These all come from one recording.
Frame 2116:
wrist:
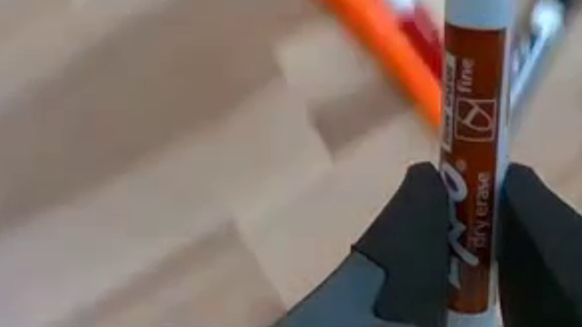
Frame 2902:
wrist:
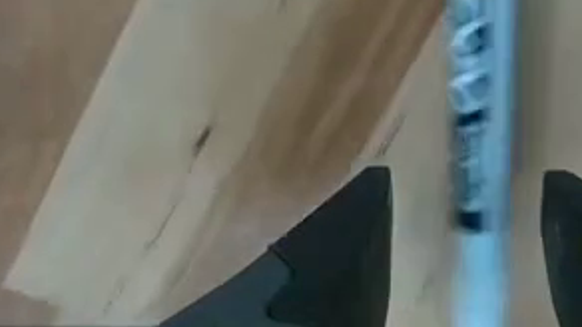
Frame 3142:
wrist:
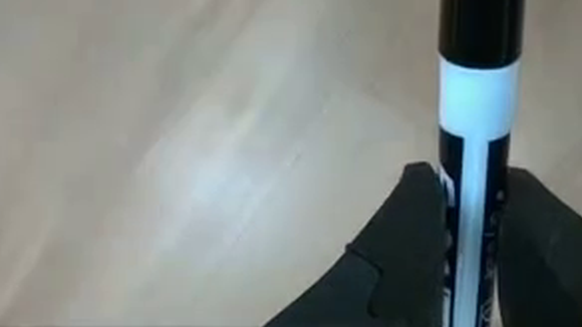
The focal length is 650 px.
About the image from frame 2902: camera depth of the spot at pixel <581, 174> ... 114 millimetres
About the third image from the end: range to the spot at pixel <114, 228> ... 228 millimetres
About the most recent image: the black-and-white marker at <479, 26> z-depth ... 76 millimetres
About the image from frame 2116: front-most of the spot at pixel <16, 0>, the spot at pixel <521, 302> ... the spot at pixel <521, 302>
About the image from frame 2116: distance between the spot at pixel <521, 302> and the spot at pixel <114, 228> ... 171 millimetres
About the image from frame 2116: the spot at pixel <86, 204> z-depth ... 227 millimetres
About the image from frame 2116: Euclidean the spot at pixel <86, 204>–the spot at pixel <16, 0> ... 68 millimetres
